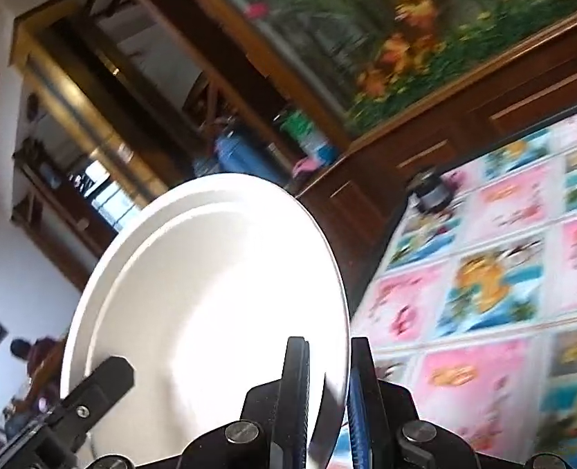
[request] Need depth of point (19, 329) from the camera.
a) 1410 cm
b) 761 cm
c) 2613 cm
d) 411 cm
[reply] d)
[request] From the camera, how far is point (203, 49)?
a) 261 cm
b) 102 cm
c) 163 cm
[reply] c)
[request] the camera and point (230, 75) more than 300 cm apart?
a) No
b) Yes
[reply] a)
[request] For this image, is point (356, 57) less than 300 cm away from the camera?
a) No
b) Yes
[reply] b)
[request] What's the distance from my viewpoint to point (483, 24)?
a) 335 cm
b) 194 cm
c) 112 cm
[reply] c)
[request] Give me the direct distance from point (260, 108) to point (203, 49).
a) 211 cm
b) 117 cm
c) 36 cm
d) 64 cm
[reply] c)
